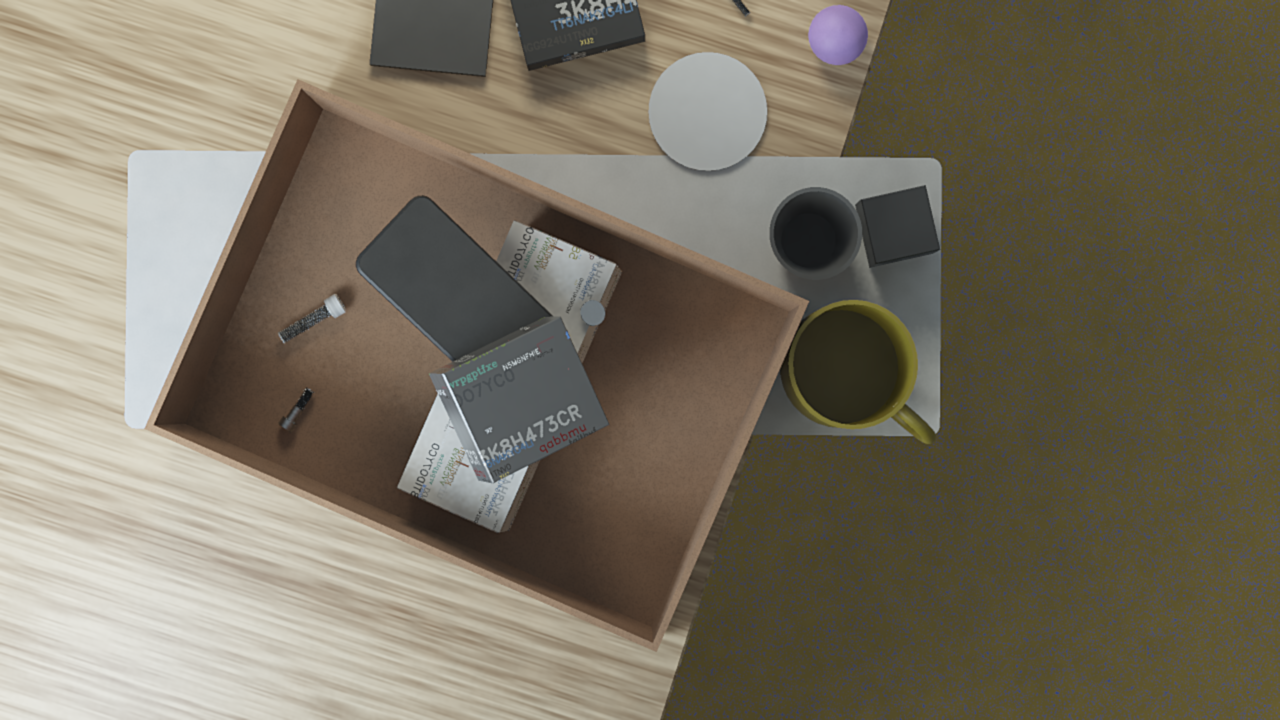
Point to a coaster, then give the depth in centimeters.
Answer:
[707,111], 177.2 centimeters

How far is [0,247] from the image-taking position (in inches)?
69.84

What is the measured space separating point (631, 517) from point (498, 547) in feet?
0.33

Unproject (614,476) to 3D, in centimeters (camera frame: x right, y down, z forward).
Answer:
(-1.9, 8.5, 176.8)

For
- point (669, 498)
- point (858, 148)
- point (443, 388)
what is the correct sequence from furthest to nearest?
1. point (858, 148)
2. point (669, 498)
3. point (443, 388)

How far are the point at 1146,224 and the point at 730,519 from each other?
1.695 ft

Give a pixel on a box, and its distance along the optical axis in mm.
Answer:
[519,399], 1642 mm

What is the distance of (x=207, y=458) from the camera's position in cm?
177.1

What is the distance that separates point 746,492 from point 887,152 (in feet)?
1.22

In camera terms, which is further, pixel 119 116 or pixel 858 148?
pixel 858 148

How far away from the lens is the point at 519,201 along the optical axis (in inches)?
69.75

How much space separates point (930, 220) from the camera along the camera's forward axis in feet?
5.67

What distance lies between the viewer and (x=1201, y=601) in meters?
2.45

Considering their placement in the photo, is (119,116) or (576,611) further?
(119,116)

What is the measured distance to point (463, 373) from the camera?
162.9cm

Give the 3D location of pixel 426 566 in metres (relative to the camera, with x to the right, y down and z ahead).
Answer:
(-0.156, 0.150, 1.770)

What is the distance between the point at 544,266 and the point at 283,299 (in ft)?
0.67

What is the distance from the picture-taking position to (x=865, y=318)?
1.77 metres

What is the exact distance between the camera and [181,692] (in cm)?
176.8
